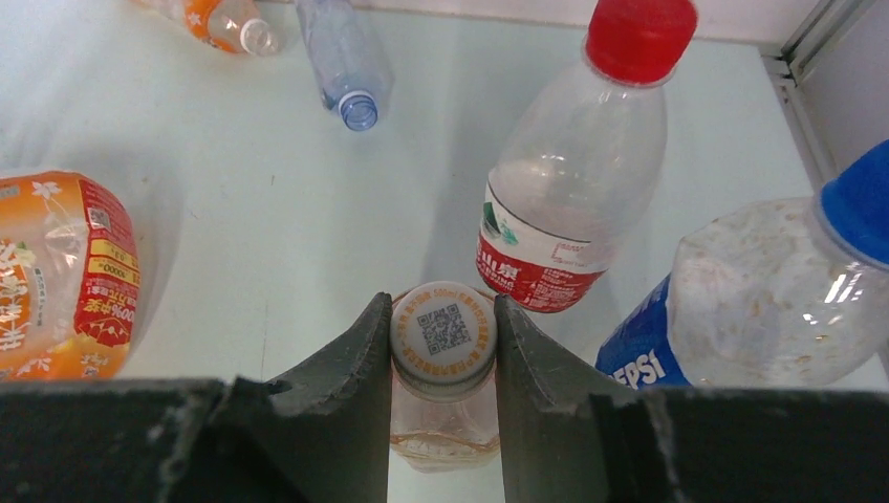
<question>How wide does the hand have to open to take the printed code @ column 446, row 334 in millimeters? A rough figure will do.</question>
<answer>11 millimetres.</answer>
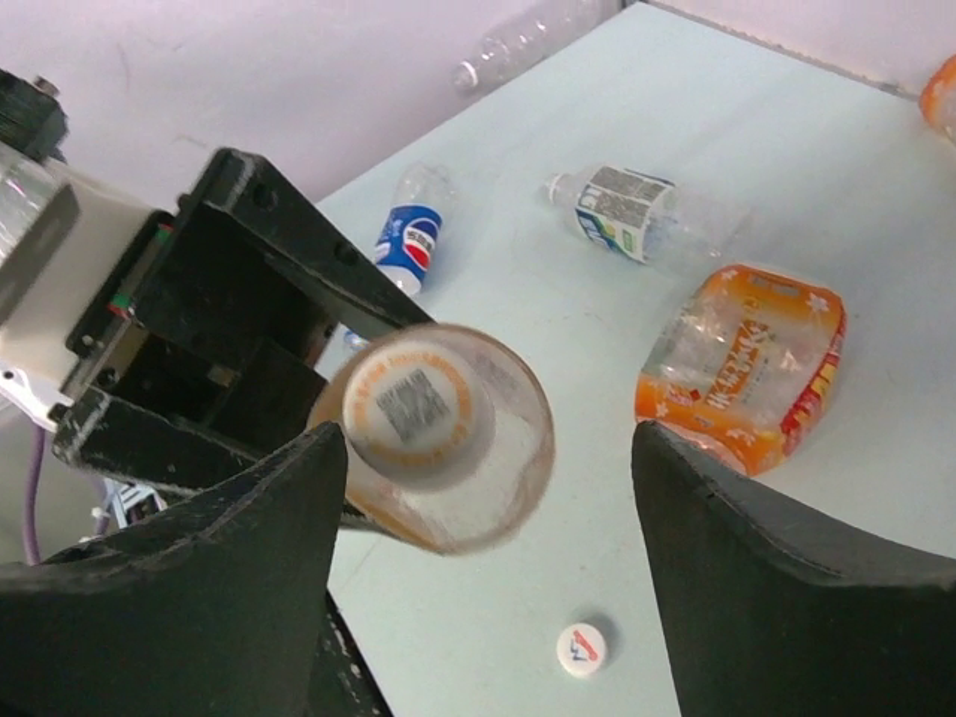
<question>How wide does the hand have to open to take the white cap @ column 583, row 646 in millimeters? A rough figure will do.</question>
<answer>31 millimetres.</answer>
